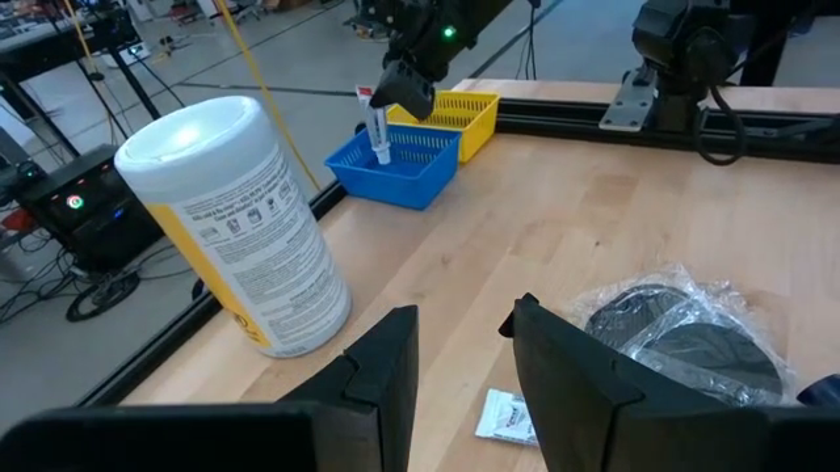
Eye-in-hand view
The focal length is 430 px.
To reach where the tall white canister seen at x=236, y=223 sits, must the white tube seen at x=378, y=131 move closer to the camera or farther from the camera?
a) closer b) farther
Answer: a)
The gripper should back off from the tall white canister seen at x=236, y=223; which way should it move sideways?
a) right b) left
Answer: a)
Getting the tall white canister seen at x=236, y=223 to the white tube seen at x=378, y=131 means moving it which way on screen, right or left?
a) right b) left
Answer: a)
